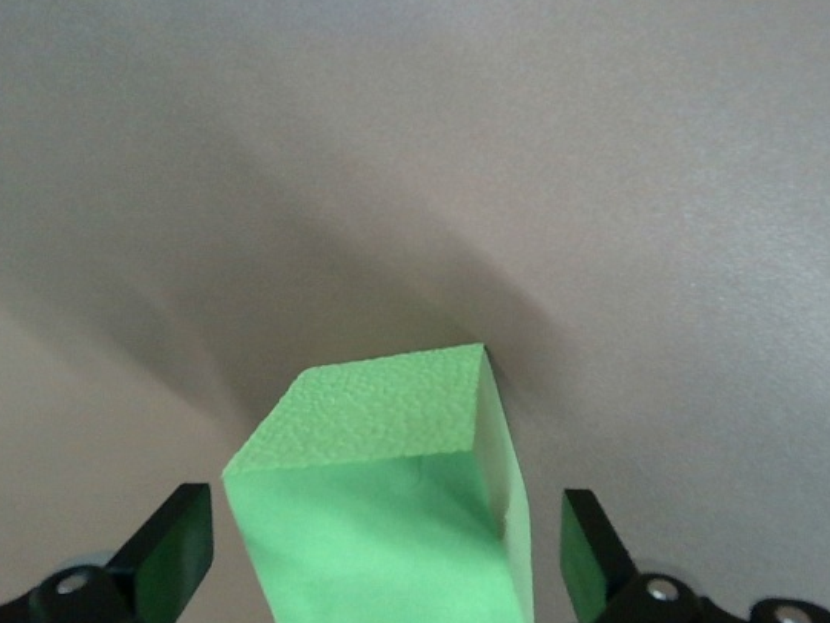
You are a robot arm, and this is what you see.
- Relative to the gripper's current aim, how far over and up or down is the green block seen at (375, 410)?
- left: 2 millimeters, up: 34 millimeters
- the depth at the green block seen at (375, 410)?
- 149 millimeters
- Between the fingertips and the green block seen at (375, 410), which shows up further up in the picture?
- the green block seen at (375, 410)
